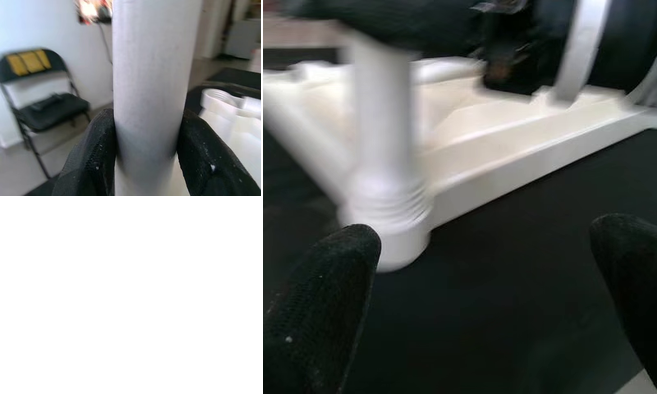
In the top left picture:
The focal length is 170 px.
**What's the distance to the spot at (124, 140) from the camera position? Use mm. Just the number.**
76

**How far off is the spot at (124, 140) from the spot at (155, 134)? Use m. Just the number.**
0.015

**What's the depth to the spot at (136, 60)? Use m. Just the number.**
0.061

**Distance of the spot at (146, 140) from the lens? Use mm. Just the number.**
72

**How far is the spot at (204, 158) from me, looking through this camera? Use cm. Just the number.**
6.1

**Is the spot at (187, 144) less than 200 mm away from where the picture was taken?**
Yep.

